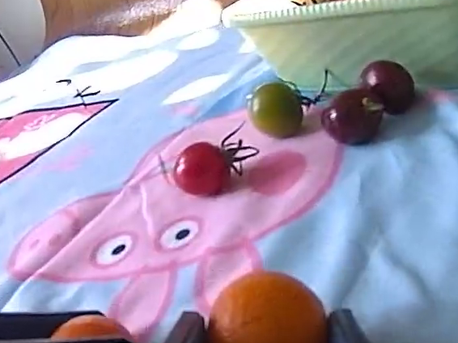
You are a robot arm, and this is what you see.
Tell me the distance between the camera and the green tomato. Tell me briefly.
Somewhere near 292 millimetres.
Would a ruler show the green tomato as wider than 10 millimetres?
yes
